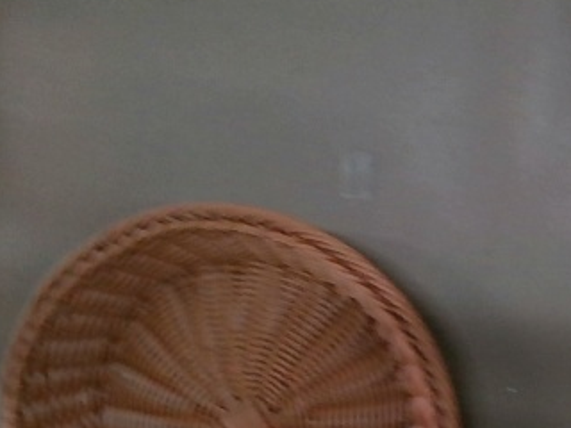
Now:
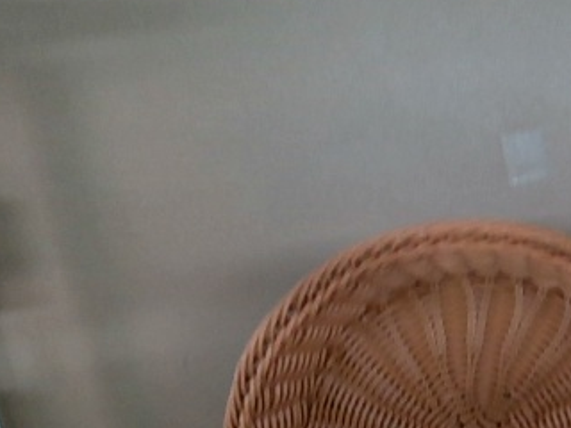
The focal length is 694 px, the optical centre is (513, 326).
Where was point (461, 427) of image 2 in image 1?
[238, 402]
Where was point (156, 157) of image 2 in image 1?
[44, 92]
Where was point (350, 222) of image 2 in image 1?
[195, 192]
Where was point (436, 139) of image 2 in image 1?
[285, 141]
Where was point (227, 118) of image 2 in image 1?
[113, 76]
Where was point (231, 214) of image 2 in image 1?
[95, 158]
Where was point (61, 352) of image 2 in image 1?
out of view
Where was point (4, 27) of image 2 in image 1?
out of view
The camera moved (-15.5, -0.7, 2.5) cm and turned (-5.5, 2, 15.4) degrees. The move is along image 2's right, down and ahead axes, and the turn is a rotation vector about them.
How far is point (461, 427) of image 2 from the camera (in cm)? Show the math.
Match in image 1: (238, 402)
Lens distortion: small
Without the rotation = (238, 402) rotated by (5.5, -2, -15.4) degrees = (234, 410)
Parallax in x = 234 − 461 = -227 px
Pixels from centre = 234 − 513 = -279 px
Depth = (focal length × move right − pixels from centre × move ahead) ÷ parallax = (694 × (-15.5) − (-279) × 2.5) ÷ (-227) = (-10757 − (-697.5)) ÷ (-227) = -10059.5 ÷ (-227) = 44.3 cm
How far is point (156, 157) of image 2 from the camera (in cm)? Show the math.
Match in image 1: (44, 92)
Lens distortion: small
Without the rotation = (44, 92) rotated by (5.5, -2, -15.4) degrees = (-64, 155)
Parallax in x = -64 − 156 = -220 px
Pixels from centre = -64 − 513 = -577 px
Depth = (focal length × move right − pixels from centre × move ahead) ÷ parallax = (694 × (-15.5) − (-577) × 2.5) ÷ (-220) = (-10757 − (-1442.5)) ÷ (-220) = -9314.5 ÷ (-220) = 42.3 cm
